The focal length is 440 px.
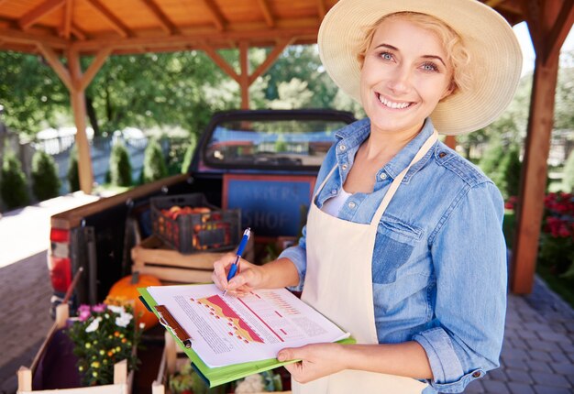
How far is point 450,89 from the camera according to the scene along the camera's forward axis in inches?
49.6

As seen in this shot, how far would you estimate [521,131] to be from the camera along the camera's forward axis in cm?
1989

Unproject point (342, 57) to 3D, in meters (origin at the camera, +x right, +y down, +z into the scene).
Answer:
(0.19, -0.48, 1.52)

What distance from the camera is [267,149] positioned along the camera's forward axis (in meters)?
3.91

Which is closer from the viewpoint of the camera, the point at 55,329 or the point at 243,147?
the point at 55,329

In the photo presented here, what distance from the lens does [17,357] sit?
3.75 m

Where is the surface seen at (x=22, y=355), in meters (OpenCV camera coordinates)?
(-2.28, 1.36, 3.79)

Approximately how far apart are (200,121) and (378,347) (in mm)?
22287

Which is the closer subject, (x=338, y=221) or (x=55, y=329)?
(x=338, y=221)

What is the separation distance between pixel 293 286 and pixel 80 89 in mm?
9907

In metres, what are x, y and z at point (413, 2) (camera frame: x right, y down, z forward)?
(0.31, -0.48, 1.09)

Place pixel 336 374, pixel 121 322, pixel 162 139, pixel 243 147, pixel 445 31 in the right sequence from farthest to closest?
pixel 162 139
pixel 243 147
pixel 121 322
pixel 336 374
pixel 445 31

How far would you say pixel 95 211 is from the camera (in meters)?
2.49

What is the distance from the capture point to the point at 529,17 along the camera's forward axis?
4.52 metres

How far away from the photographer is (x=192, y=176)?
3.98 meters

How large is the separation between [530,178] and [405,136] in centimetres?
400

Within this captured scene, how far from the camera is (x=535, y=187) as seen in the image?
4605mm

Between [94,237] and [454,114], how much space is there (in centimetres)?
199

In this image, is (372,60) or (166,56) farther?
(166,56)

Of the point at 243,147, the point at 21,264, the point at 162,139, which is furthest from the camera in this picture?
the point at 162,139

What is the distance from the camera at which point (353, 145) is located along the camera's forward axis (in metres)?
1.45

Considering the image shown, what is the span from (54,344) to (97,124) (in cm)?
1860

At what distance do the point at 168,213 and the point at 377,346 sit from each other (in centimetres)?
207
